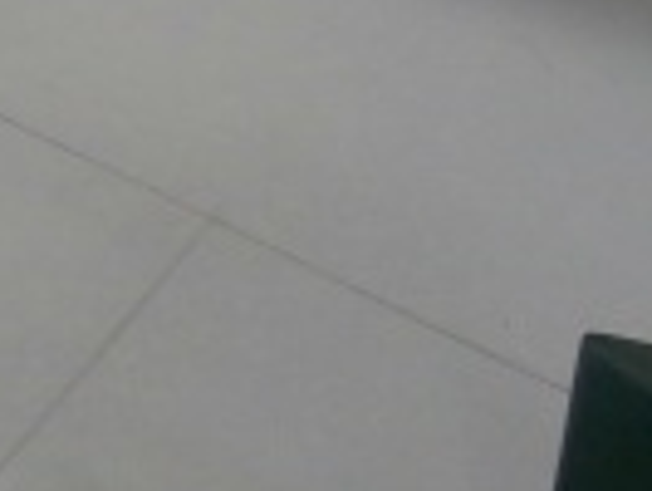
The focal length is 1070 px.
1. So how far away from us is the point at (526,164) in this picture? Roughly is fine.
roughly 173 millimetres
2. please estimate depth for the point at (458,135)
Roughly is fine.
roughly 176 millimetres
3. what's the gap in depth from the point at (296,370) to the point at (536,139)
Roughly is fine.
roughly 32 millimetres
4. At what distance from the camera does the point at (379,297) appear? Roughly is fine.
roughly 154 millimetres
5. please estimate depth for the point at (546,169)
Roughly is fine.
roughly 173 millimetres
